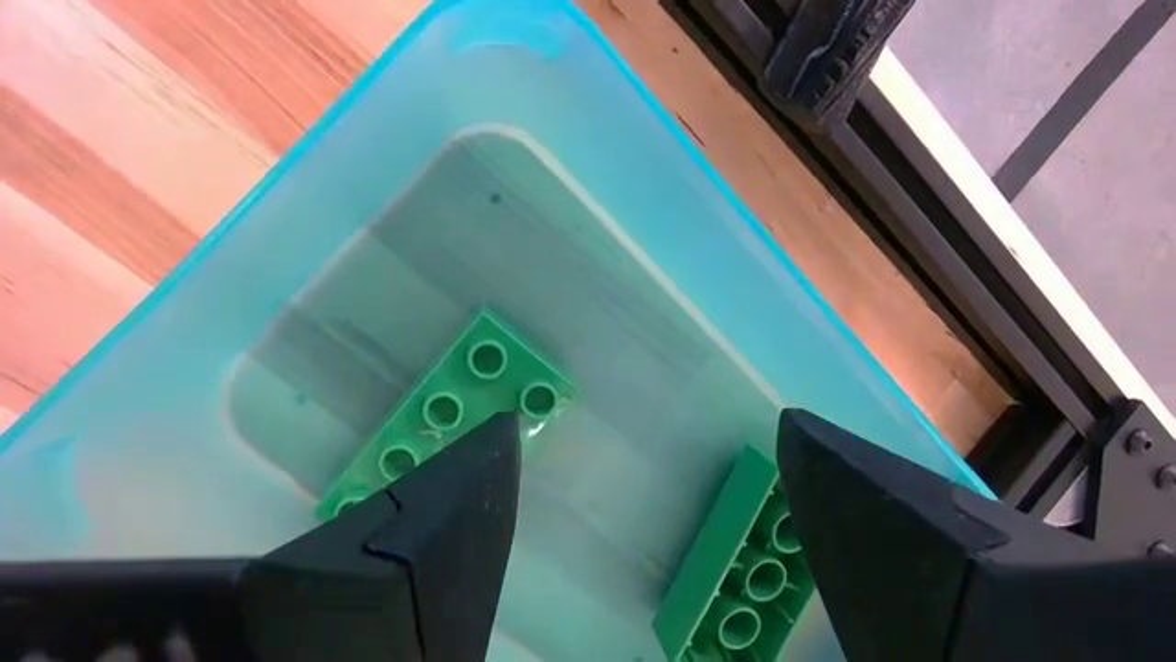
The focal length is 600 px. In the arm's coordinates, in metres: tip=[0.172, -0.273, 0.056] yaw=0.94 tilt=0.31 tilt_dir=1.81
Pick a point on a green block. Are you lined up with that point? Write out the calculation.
Green block: at (741, 589)
Going straight down, the gripper lands at: (587, 367)
Offset right in the image ~ 0.043 m
Offset up in the image ~ -0.064 m
Image right, in the arm's axes = (cos(yaw), sin(yaw)) = (cos(0.94), sin(0.94)) = (0.590, 0.808)
Image up, in the arm's axes = (-sin(yaw), cos(yaw)) = (-0.808, 0.590)
Move = offset right * image right + offset up * image up = 0.043 * (0.590, 0.808) + (-0.064) * (-0.808, 0.590) = (0.077, -0.003) m
New position = tip + move = (0.172, -0.273) + (0.077, -0.003) = (0.249, -0.276) m
Distance to move = sqrt(0.077**2 + (-0.003)**2) = 0.077 m
Lined up (within 0.02 m)? 0.077 >= 0.02, so no
